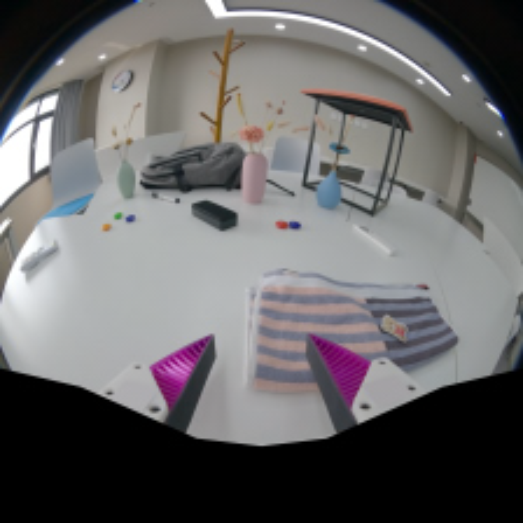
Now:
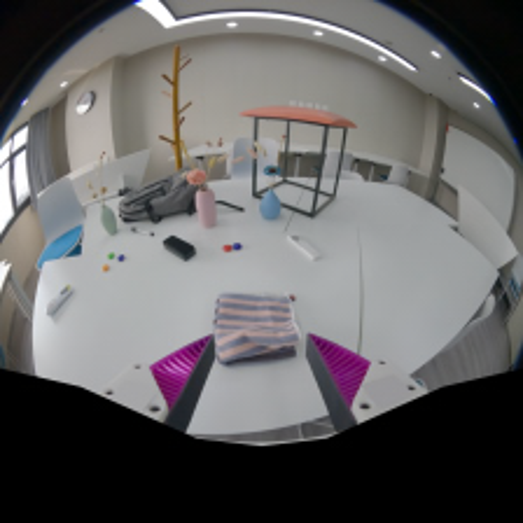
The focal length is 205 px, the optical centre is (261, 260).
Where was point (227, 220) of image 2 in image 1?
[276, 201]
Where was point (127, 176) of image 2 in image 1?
[156, 156]
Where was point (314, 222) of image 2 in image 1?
[374, 220]
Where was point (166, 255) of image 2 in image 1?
[196, 222]
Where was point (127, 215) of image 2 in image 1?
[149, 181]
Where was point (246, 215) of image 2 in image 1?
[297, 201]
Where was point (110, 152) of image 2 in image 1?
[141, 136]
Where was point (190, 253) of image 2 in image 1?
[230, 221]
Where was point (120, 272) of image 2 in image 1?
[125, 233]
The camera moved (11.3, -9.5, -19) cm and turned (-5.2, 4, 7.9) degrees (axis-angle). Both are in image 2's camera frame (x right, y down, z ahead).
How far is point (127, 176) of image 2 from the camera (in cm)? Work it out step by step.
In image 1: (156, 156)
Lens distortion: too large to triangulate
Depth by eye ≈ 140.5 cm
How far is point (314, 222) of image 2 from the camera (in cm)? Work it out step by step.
In image 1: (374, 220)
Lens distortion: too large to triangulate
Depth by eye ≈ 84.3 cm
